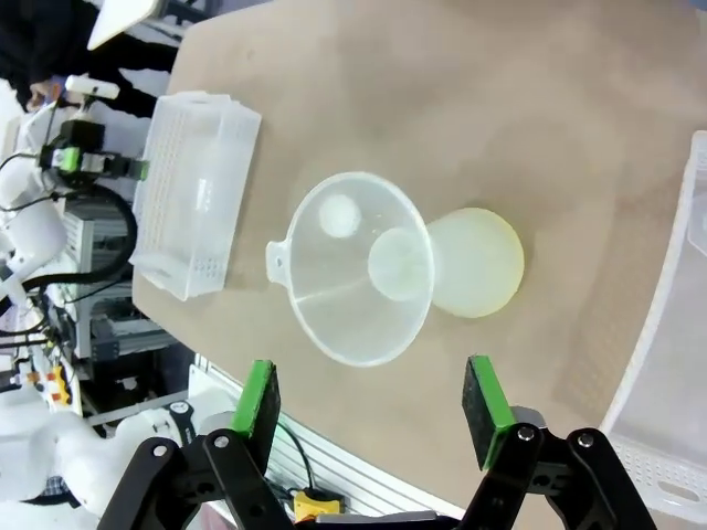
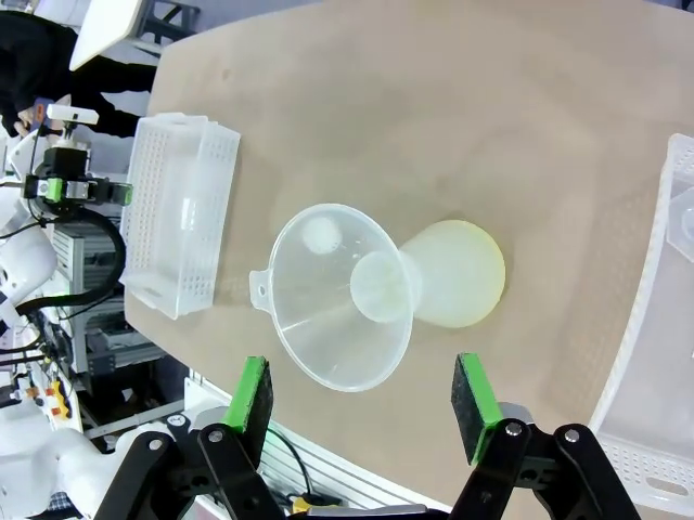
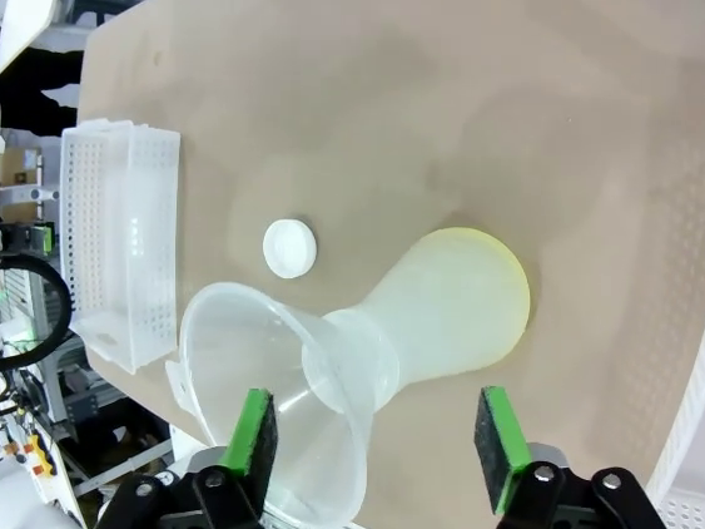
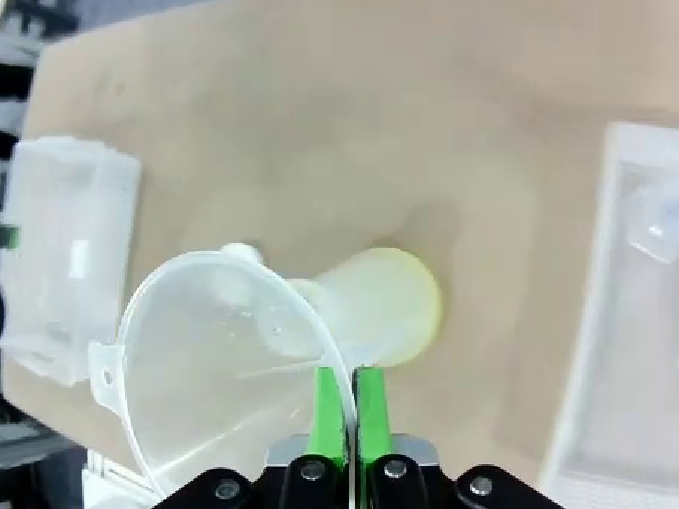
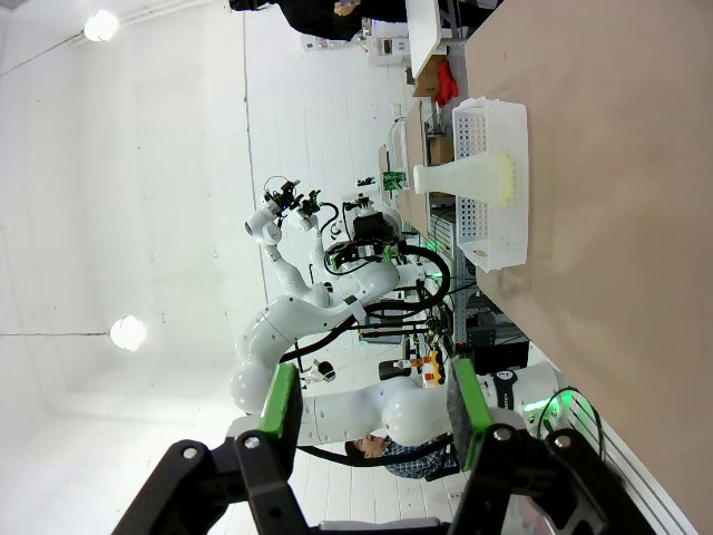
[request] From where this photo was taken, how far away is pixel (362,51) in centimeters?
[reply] ~409 cm
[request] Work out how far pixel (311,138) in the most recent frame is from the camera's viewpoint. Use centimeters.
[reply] ~431 cm
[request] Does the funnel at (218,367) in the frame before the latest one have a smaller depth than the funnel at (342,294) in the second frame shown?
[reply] yes
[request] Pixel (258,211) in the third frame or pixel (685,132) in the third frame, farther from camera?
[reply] pixel (258,211) in the third frame
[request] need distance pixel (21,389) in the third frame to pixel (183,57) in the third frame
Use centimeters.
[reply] ~174 cm
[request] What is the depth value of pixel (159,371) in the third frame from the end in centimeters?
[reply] ~59 cm
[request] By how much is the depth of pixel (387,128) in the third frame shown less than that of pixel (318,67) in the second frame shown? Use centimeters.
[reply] 11 cm
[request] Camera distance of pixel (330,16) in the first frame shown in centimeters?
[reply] ~48 cm
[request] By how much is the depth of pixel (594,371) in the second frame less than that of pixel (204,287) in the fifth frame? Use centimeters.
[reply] 430 cm
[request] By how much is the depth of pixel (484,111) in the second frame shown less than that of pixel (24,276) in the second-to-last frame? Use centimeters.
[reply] 34 cm
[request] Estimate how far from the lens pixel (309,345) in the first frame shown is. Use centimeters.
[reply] ~50 cm
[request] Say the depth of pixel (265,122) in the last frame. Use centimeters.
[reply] ~421 cm
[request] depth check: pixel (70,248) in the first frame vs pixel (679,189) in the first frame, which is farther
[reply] pixel (70,248) in the first frame
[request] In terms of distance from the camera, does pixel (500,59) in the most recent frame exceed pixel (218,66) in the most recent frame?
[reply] no
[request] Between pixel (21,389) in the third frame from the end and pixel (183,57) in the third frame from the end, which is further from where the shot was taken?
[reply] pixel (21,389) in the third frame from the end
